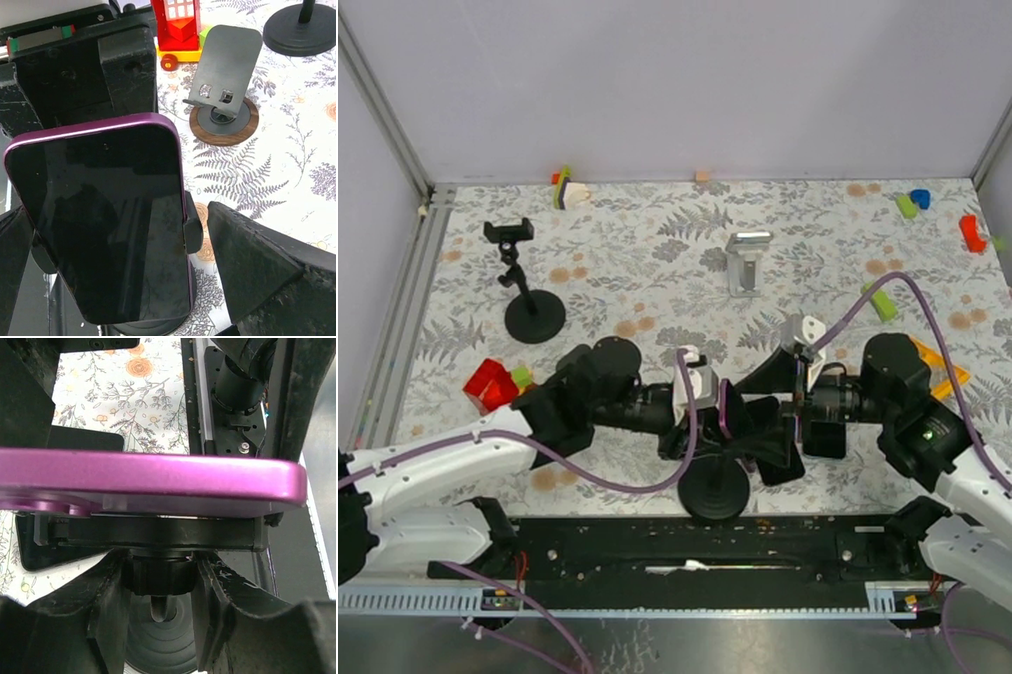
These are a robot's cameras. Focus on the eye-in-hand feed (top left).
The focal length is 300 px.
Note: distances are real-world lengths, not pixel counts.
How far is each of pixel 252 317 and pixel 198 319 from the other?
240 millimetres

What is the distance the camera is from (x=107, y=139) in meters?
0.110

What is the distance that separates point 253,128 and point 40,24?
0.351m

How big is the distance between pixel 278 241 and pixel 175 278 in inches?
3.06

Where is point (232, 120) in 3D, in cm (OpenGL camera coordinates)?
(8.5, 6.4, -43.0)

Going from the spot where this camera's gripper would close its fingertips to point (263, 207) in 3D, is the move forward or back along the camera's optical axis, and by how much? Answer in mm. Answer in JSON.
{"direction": "forward", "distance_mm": 227}

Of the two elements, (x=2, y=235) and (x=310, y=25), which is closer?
(x=2, y=235)

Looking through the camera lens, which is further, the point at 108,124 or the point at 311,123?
the point at 311,123

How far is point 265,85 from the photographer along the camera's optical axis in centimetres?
47.3

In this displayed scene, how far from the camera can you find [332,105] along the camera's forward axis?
1.432 ft

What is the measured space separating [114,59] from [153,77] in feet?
0.065

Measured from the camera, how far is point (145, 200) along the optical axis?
5.10 inches

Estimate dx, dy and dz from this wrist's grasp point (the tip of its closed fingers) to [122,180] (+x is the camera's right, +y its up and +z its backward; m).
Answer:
(0.005, 0.015, 0.025)

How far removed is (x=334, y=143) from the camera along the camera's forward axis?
40.6cm

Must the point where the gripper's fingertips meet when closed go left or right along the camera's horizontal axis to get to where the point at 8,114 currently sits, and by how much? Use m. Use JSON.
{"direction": "left", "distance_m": 0.048}

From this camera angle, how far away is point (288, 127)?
429 millimetres

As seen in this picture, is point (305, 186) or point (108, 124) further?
point (305, 186)

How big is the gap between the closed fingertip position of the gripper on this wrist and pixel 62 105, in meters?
0.060

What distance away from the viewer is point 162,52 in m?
0.511

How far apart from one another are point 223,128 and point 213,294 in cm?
21.5

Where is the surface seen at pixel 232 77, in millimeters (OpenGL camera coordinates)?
(75, 107, -374)

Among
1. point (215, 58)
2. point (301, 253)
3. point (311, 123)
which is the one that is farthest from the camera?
point (311, 123)

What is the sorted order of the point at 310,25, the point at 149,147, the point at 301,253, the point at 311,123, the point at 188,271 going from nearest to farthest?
the point at 301,253 < the point at 149,147 < the point at 188,271 < the point at 311,123 < the point at 310,25

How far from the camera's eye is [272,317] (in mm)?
91

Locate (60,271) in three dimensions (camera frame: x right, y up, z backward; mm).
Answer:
(-55, -53, -148)

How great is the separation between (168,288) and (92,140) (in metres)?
0.097

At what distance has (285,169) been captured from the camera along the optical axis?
1.301ft
